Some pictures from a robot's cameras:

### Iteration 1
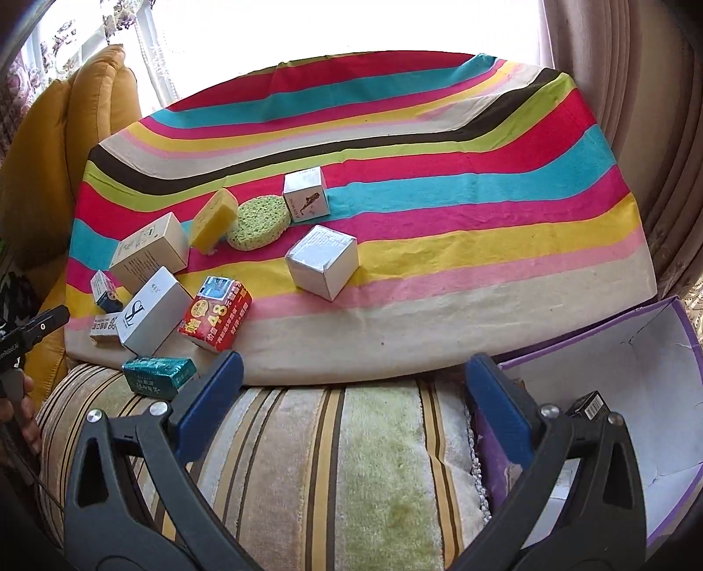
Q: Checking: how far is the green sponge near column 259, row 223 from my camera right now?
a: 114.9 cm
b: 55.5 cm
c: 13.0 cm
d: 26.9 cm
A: d
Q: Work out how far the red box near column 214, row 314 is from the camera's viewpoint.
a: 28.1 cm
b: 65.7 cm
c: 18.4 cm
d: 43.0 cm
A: c
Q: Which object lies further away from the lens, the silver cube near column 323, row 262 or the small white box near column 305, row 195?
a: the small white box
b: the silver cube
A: a

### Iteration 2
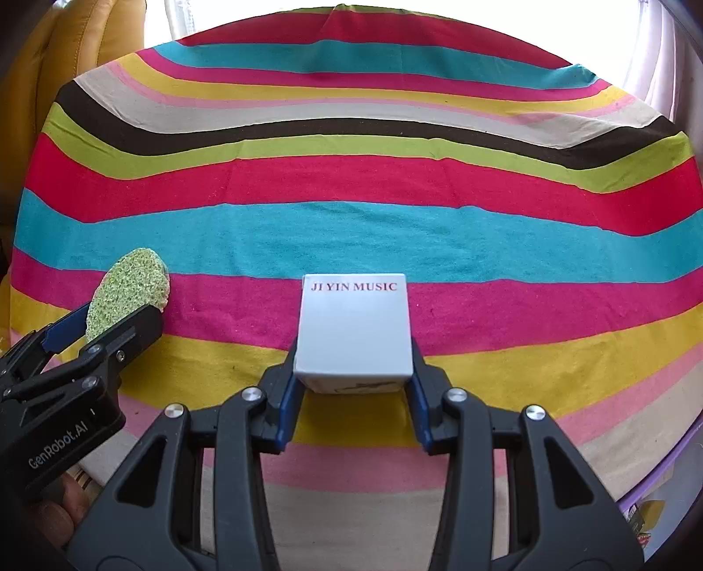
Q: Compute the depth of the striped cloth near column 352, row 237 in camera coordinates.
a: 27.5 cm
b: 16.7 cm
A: b
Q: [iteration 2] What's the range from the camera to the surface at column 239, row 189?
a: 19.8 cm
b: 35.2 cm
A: a
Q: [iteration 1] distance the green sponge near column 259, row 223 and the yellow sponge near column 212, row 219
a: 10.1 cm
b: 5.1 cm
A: b
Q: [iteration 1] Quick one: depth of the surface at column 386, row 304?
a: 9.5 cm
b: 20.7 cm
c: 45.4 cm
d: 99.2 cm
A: b
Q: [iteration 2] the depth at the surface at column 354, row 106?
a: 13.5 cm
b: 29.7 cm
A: b
